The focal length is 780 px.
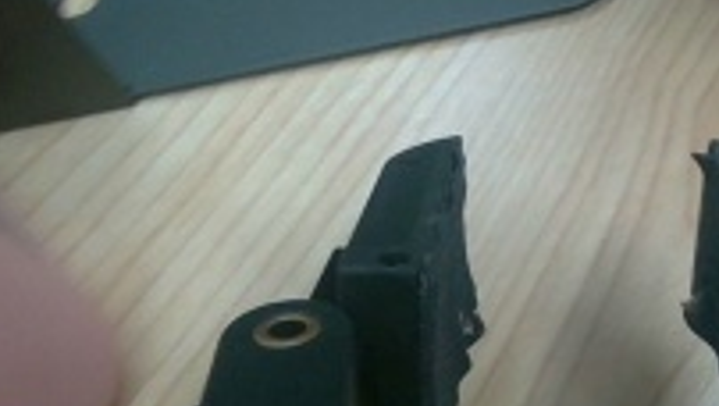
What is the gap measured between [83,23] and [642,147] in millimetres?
113

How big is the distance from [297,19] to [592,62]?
0.192ft

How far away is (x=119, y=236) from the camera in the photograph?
14.4 cm

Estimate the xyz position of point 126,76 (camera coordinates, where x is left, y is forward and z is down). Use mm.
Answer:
(43, 158, -24)

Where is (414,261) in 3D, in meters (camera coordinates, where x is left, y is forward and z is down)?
(-0.005, 0.073, 0.005)

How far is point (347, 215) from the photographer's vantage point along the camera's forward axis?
13.7cm

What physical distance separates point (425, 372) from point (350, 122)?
0.08 metres

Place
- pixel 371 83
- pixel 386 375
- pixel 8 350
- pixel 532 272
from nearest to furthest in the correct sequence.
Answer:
pixel 386 375 → pixel 8 350 → pixel 532 272 → pixel 371 83

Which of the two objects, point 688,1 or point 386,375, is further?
point 688,1

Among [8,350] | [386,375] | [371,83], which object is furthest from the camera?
[371,83]

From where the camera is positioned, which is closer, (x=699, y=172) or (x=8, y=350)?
(x=8, y=350)

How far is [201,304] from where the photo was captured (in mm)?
135

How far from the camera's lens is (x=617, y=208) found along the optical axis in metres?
0.13

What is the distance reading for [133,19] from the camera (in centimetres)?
16.5

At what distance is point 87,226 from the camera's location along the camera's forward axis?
0.481ft

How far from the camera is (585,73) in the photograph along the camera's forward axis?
0.14m

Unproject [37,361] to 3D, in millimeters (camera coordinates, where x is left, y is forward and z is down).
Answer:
(39, 106, 20)

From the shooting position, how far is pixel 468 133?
139mm

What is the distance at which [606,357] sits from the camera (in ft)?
0.38

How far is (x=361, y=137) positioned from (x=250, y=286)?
0.03 metres

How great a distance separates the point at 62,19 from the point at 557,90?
0.08 meters

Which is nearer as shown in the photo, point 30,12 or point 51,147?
point 30,12

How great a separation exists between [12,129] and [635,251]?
117 millimetres
